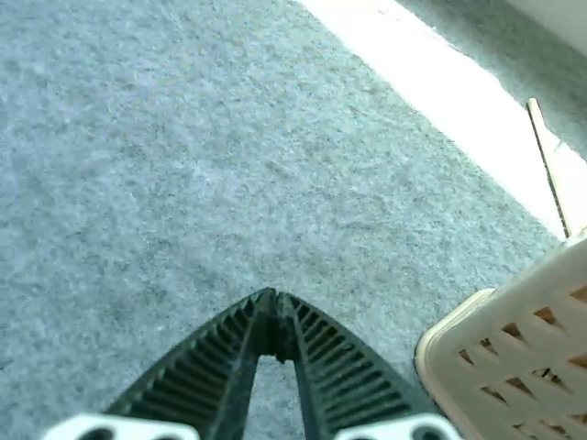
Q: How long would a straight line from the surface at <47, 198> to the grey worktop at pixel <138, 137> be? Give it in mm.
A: Roughly 55 mm.
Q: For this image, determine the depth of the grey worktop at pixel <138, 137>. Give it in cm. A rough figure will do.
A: Roughly 22 cm.
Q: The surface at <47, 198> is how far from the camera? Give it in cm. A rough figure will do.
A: Roughly 19 cm.
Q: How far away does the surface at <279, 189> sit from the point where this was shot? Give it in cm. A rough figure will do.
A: Roughly 22 cm.
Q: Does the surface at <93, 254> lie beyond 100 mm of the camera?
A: Yes.
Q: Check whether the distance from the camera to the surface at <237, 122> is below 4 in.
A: No.
